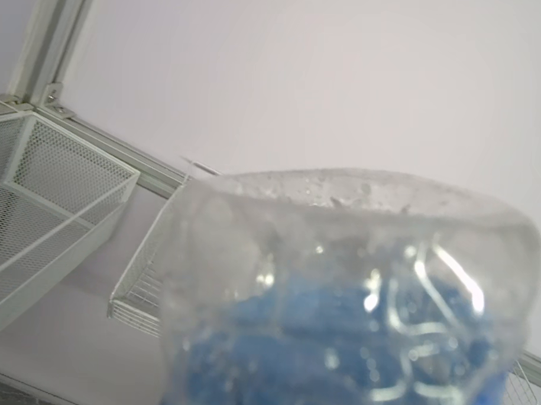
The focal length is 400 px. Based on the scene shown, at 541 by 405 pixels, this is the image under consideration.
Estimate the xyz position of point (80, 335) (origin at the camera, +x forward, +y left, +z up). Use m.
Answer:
(0.676, 0.279, -0.186)

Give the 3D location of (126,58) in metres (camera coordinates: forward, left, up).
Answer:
(0.540, 0.180, 0.177)

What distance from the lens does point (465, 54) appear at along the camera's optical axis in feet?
1.59

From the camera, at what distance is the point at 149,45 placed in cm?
53.2

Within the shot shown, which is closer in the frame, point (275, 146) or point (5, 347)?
point (275, 146)

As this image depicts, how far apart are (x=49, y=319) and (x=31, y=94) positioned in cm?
31.8

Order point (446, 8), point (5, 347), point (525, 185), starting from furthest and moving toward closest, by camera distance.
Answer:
point (5, 347) → point (525, 185) → point (446, 8)

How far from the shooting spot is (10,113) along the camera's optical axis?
0.51 metres

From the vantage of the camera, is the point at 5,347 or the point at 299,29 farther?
the point at 5,347

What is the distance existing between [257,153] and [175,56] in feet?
0.51

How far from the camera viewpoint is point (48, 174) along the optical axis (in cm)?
56.1

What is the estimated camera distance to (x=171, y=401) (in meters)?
0.07

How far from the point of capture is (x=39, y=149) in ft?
1.80

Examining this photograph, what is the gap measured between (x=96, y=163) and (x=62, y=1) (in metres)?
0.18

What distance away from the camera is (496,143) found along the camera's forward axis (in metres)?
0.51

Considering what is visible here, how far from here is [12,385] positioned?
687 mm

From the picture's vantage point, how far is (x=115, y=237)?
620mm

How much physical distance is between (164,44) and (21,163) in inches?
9.00

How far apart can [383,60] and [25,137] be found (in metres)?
0.46

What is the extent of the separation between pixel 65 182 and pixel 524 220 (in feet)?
2.06

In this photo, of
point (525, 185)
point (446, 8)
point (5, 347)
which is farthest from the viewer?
point (5, 347)

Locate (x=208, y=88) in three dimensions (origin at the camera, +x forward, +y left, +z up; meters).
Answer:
(0.539, 0.077, 0.143)
